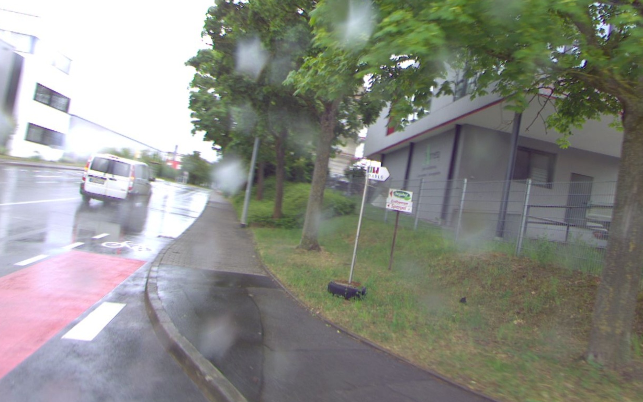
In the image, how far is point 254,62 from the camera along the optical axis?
43.4ft

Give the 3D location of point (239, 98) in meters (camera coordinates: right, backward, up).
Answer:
(-1.98, -12.60, 2.40)

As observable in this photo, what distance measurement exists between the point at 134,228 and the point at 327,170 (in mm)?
5844

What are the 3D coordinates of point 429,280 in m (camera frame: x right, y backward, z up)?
(2.07, -9.83, -1.46)

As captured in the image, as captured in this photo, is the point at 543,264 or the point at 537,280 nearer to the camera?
the point at 537,280

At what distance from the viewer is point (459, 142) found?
60.0 ft

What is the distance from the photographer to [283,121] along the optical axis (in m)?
13.6

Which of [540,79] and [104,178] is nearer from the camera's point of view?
[540,79]

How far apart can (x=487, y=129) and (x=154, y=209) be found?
13877 millimetres

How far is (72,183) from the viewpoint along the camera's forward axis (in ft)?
60.0

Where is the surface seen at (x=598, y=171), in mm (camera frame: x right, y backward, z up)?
(10110, -18437, 1018)

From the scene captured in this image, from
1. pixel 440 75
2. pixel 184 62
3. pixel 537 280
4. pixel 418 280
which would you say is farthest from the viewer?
pixel 184 62

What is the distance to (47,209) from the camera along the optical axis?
15.1m

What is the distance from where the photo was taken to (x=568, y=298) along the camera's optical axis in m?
7.47

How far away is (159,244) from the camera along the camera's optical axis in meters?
12.1

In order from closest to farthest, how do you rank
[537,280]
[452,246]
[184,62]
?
[537,280], [452,246], [184,62]

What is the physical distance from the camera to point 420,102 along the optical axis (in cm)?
475

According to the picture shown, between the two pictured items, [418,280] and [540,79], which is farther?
[418,280]

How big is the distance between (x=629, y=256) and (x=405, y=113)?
269cm

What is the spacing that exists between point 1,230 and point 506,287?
9.19 meters

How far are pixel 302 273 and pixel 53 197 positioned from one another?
1040 cm

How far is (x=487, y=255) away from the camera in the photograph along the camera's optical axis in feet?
33.7

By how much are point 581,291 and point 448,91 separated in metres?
4.12
